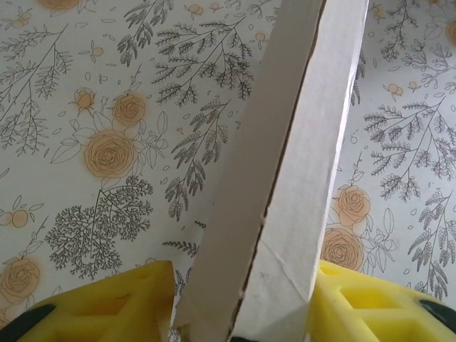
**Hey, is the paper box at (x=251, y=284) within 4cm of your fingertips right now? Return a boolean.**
true

